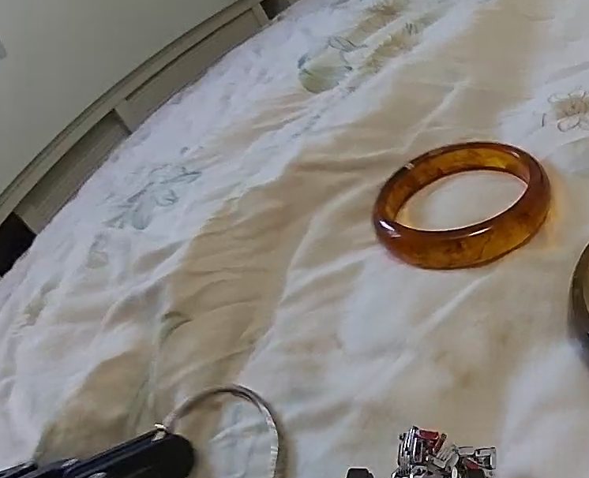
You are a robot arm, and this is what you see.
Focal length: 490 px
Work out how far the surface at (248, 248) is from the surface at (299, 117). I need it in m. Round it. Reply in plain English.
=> 0.18 m
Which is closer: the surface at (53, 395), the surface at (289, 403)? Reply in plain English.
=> Closer: the surface at (289, 403)
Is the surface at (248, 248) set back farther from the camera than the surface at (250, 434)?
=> yes
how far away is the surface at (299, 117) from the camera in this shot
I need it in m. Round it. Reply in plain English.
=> I'd say 0.38 m.
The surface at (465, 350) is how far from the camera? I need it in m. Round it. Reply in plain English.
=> 0.14 m.
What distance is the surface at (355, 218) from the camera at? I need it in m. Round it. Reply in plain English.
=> Depth: 0.22 m.
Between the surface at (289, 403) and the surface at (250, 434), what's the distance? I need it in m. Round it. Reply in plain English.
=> approx 0.02 m
